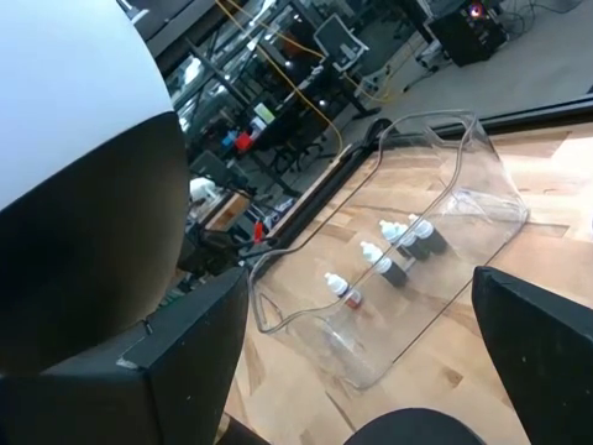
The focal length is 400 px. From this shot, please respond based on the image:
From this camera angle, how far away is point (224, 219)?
1759 millimetres

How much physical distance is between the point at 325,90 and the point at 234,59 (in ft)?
3.398

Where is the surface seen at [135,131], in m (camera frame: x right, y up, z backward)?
(-0.047, 0.027, -0.122)

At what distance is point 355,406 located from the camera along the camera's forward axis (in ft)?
1.131

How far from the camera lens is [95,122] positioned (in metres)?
0.114

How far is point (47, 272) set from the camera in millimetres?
110

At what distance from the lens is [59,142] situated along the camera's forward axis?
108mm

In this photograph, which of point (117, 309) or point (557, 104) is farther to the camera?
point (557, 104)

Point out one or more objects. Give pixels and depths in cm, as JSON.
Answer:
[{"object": "tray", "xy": [481, 161], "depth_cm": 41.4}]

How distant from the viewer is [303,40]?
4310 mm

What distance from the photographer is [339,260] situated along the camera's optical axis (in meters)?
0.575

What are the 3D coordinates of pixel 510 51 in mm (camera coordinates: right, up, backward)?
(1610, 1287, -2865)

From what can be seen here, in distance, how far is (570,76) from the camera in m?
2.015

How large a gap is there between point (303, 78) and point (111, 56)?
4.472m

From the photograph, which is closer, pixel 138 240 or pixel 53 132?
pixel 53 132

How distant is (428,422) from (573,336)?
20.4 cm

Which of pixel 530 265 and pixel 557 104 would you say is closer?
pixel 530 265

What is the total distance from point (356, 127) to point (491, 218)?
4.216 m
